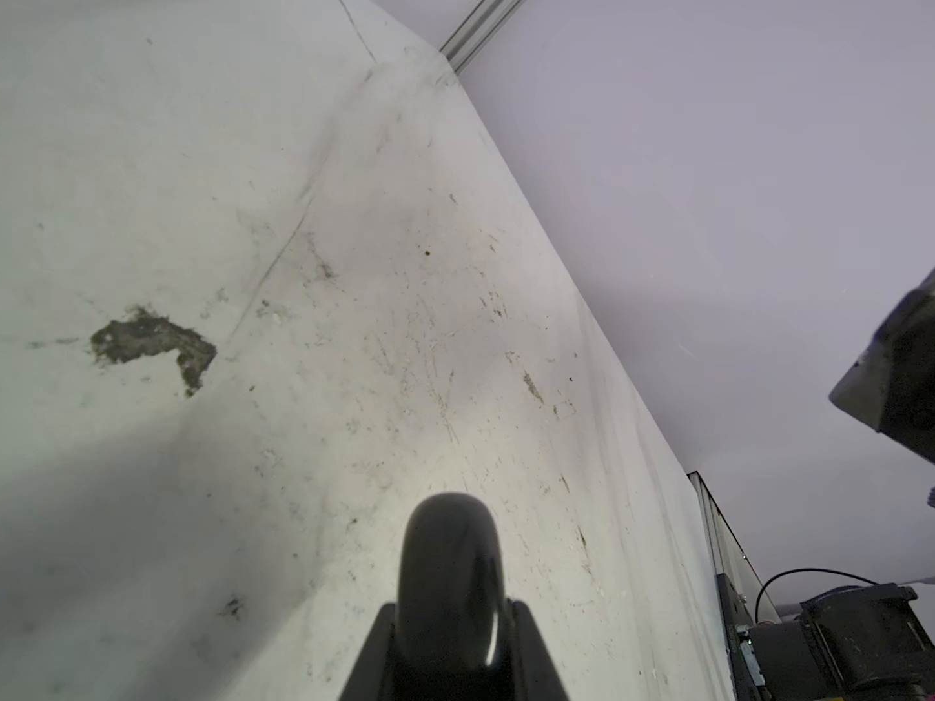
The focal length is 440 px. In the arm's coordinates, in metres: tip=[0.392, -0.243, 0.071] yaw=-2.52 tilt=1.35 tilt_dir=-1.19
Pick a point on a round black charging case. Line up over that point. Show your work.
Round black charging case: pixel (451, 558)
Where the gripper would land: (314, 673)
Error right in the picture ≈ -0.019 m (measured in the arm's xy plane; from this camera angle, the point appears right of the landing spot)
Error up in the picture ≈ 0.004 m
Picture right, in the arm's axes = (cos(yaw), sin(yaw)) = (cos(-2.52), sin(-2.52)) = (-0.813, -0.582)
Picture up, in the arm's axes = (-sin(yaw), cos(yaw)) = (0.582, -0.813)
Move = error right · picture right + error up · picture up = -0.019 · (-0.813, -0.582) + 0.004 · (0.582, -0.813) = (0.018, 0.008) m
New position = tip + move = (0.392, -0.243) + (0.018, 0.008) = (0.410, -0.235) m
Distance to move = √(0.018² + 0.008²) = 0.01970 m
Lined up already (within 0.02 m)? 0.01970 < 0.02, so yes
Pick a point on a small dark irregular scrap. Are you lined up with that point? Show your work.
Small dark irregular scrap: pixel (148, 346)
Where the gripper would land: (314, 673)
Error right in the picture ≈ -0.076 m
Error up in the picture ≈ 0.066 m
Picture right, in the arm's axes = (cos(yaw), sin(yaw)) = (cos(-2.52), sin(-2.52)) = (-0.813, -0.582)
Picture up, in the arm's axes = (-sin(yaw), cos(yaw)) = (0.582, -0.813)
Move = error right · picture right + error up · picture up = -0.076 · (-0.813, -0.582) + 0.066 · (0.582, -0.813) = (0.100, -0.009) m
New position = tip + move = (0.392, -0.243) + (0.100, -0.009) = (0.492, -0.252) m
Distance to move = √(0.100² + (-0.009)²) = 0.100 m
Lined up (within 0.02 m)? 0.100 ≥ 0.02, so no
